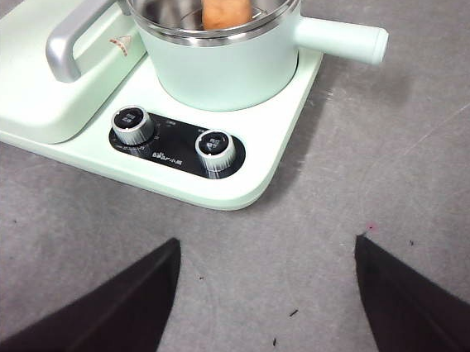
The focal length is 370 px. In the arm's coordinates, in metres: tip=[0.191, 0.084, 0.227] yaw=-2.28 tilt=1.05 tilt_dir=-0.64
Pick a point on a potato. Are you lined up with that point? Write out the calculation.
Potato: pixel (224, 0)
Spot straight below the gripper: below the image
Error right in the image ≈ -0.045 m
Error up in the image ≈ 0.268 m
Image right, in the arm's axes = (cos(yaw), sin(yaw)) = (cos(-2.28), sin(-2.28)) = (-0.651, -0.759)
Image up, in the arm's axes = (-sin(yaw), cos(yaw)) = (0.759, -0.651)
Move = error right × image right + error up × image up = -0.045 × (-0.651, -0.759) + 0.268 × (0.759, -0.651) = (0.233, -0.140) m
Target = tip + move = (0.191, 0.084) + (0.233, -0.140) = (0.424, -0.056) m
Length of the move = √(0.233² + (-0.140)²) = 0.272 m
Lined up (within 0.02 m)? 0.272 ≥ 0.02, so no
